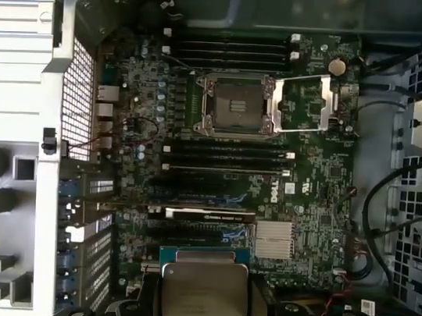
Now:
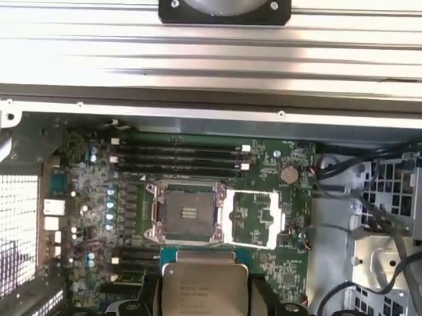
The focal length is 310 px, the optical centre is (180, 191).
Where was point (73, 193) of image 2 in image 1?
[124, 85]
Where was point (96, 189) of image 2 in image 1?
[146, 84]
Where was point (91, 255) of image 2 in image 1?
[141, 147]
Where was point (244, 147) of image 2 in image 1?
[293, 36]
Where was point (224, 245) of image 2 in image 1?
[273, 136]
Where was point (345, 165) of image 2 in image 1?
[390, 61]
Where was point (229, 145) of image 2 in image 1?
[277, 39]
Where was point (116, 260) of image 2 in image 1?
[168, 148]
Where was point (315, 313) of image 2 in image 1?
[360, 210]
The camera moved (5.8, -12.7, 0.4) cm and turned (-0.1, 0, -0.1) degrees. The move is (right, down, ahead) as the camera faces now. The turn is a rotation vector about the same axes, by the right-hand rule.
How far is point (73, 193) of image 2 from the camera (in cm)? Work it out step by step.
In image 1: (124, 85)
Lens distortion: small
Corrected for the turn = (124, 85) rotated by (0.1, 0, 0.1) degrees = (124, 84)
Disparity in y = 84 - 193 = -109 px
Pixels from centre = 84 - 191 = -107 px
Depth = (focal length × move down - pixels from centre × move ahead) / disparity = (310 × (-12.7) - (-107) × 0.4) / (-109) = (-3937 - (-42.8)) / (-109) = -3894.2 / (-109) = 35.7 cm
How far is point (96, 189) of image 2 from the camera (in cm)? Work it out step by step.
In image 1: (146, 84)
Lens distortion: small
Corrected for the turn = (146, 84) rotated by (0.1, 0, 0.1) degrees = (146, 83)
Disparity in y = 83 - 189 = -106 px
Pixels from centre = 83 - 191 = -108 px
Depth = (focal length × move down - pixels from centre × move ahead) / disparity = (310 × (-12.7) - (-108) × 0.4) / (-106) = (-3937 - (-43.2)) / (-106) = -3893.8 / (-106) = 36.7 cm
